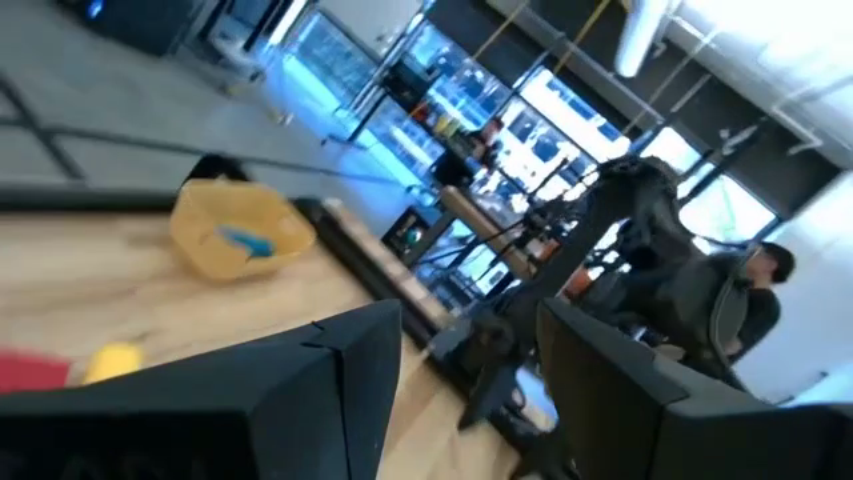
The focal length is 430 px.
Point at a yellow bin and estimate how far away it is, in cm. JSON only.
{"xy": [217, 204], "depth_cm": 50.4}
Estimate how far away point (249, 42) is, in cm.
415.6
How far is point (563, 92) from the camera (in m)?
4.208
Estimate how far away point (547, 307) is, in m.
0.099
